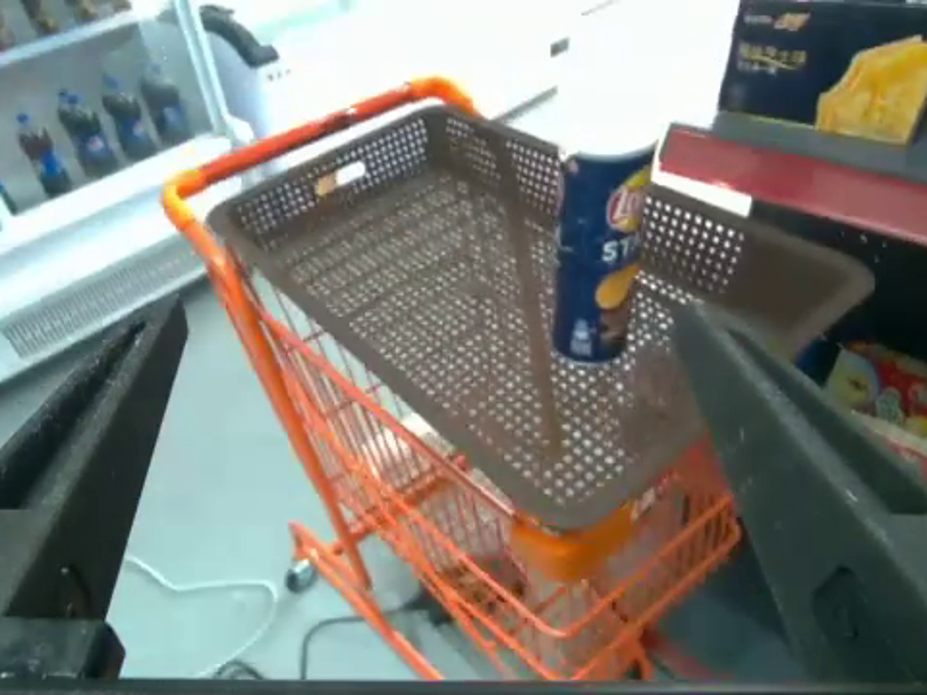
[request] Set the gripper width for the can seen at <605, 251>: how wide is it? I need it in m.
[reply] 0.057 meters.
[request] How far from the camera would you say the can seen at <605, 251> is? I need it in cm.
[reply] 46.3 centimeters.
